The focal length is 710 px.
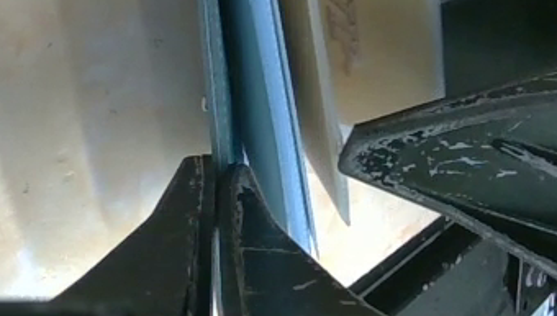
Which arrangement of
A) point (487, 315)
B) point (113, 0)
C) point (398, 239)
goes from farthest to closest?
1. point (487, 315)
2. point (398, 239)
3. point (113, 0)

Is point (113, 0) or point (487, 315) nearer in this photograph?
point (113, 0)

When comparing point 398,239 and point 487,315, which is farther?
point 487,315

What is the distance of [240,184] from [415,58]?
7.2 cm

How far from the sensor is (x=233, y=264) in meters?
0.091

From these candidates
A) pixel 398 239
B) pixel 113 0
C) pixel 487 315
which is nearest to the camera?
pixel 113 0

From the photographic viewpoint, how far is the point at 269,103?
0.471ft

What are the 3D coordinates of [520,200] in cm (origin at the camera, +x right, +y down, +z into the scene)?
(5.4, 0.9, 16.6)

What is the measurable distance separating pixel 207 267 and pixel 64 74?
9.8 cm

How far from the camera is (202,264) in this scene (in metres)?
0.093

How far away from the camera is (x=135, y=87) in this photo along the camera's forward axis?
7.54 inches

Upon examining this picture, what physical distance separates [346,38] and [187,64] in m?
0.051

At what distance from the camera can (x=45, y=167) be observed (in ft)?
0.586

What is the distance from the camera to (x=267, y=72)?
0.465ft

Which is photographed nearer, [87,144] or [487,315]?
[87,144]

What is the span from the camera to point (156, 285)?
0.273 ft

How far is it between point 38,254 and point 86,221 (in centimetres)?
1.6

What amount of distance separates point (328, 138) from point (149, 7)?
0.202 ft

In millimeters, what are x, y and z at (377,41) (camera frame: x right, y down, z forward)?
(24, -29, 177)

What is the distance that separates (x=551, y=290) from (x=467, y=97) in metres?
0.343

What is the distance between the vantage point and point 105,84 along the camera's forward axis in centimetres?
18.4

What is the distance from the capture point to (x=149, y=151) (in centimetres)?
20.3

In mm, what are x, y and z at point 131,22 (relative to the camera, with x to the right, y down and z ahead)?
(-39, -36, 184)
